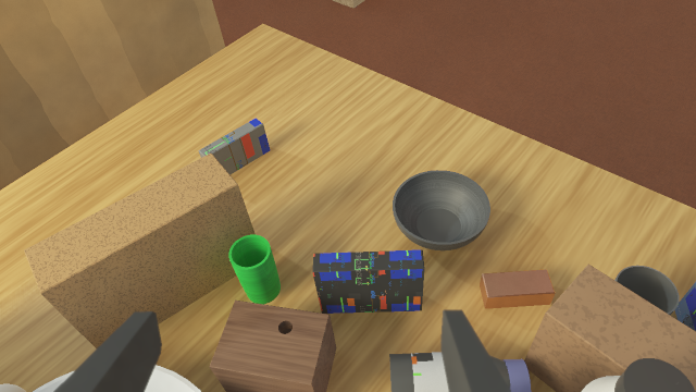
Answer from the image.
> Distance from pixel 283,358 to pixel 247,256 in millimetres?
110 millimeters
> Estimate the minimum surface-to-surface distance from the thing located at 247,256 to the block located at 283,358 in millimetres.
25 millimeters
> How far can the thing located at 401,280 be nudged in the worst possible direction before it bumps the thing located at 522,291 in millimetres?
50 millimeters
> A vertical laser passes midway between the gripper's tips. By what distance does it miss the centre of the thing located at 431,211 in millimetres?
248 millimeters
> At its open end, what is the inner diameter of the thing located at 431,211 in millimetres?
80 millimeters
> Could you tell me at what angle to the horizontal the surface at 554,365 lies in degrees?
90 degrees
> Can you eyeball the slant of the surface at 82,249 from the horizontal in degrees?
0 degrees
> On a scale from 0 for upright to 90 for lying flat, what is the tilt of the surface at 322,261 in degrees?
90 degrees
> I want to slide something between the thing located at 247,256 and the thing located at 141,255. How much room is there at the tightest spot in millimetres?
10 millimeters
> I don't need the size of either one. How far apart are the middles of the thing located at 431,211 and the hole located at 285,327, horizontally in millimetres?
175 millimeters
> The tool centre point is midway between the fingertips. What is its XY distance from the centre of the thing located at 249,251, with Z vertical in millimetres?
196 millimeters
